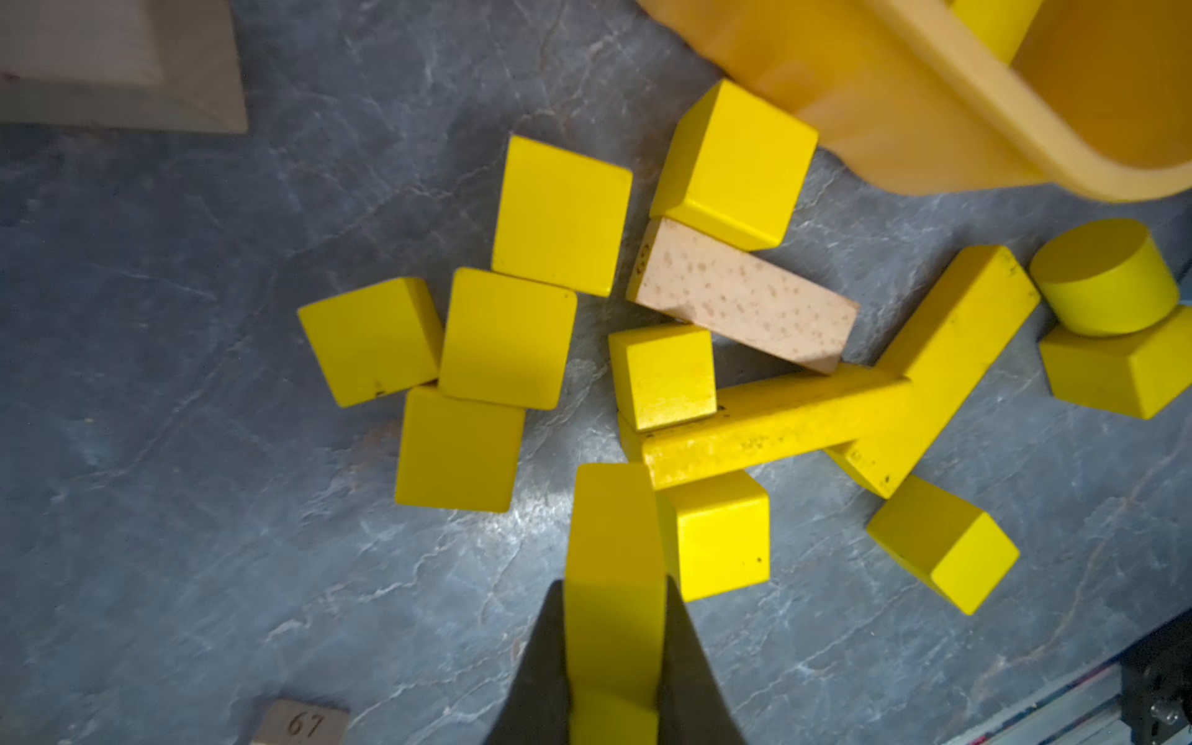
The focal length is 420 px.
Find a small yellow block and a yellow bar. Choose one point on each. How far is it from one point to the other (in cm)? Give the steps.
Small yellow block: at (511, 319), depth ≈ 10.2 cm
Yellow bar: at (983, 298), depth ≈ 14.9 cm
Offset in the image plane ≈ 15.8 cm
Depth offset = 14.9 − 10.2 = 4.7 cm
Total distance = √(offset in the image plane² + depth offset²) = √(15.8² + 4.7²) = 16.5 cm
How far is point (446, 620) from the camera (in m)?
0.15
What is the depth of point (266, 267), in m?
0.12
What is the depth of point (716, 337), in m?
0.15
